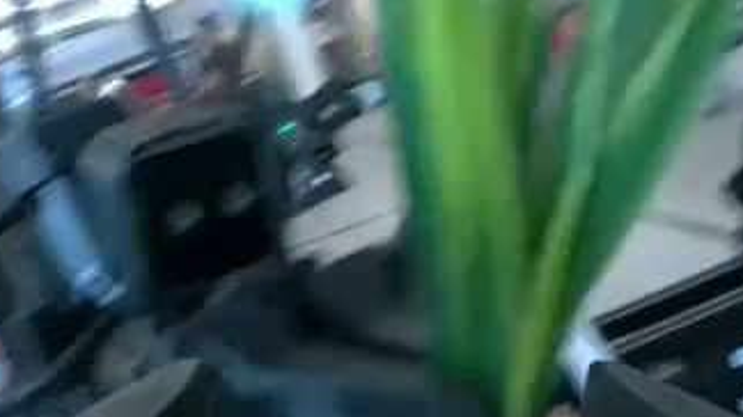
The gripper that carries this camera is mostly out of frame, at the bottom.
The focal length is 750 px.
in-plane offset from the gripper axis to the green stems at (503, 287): 1.9 cm to the right / 0.8 cm up
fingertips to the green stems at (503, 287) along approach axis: 2.5 cm
